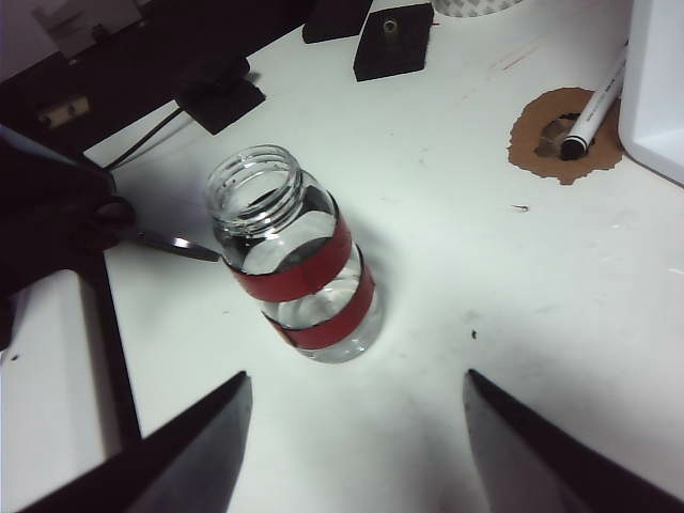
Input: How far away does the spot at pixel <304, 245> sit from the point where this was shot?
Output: 8.9 in
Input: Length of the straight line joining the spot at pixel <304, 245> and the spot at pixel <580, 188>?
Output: 8.2 in
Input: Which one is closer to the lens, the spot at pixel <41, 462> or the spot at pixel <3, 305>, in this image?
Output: The spot at pixel <41, 462>
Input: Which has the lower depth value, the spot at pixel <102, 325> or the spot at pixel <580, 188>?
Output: The spot at pixel <580, 188>
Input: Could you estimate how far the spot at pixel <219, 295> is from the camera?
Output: 14.7 in
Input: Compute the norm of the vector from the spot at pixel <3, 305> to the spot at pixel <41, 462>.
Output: 6.3 in
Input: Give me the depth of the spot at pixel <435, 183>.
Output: 14.6 in
